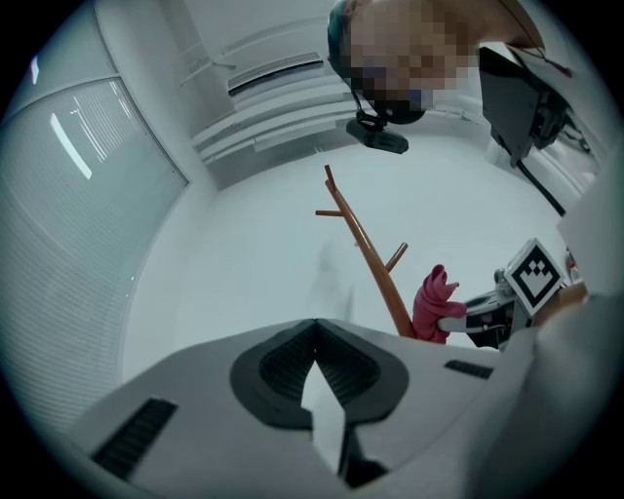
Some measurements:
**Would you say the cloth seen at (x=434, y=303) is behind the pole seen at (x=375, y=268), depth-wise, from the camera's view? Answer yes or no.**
No.

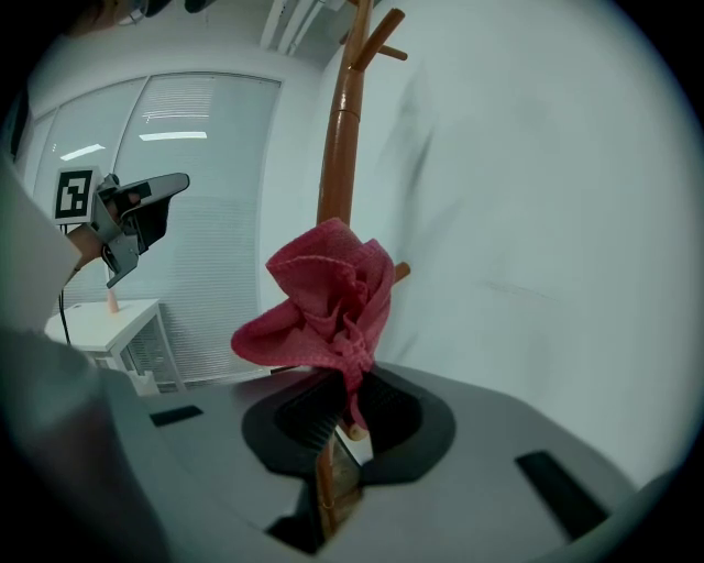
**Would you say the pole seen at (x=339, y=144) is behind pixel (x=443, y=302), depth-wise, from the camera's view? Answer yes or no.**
No.

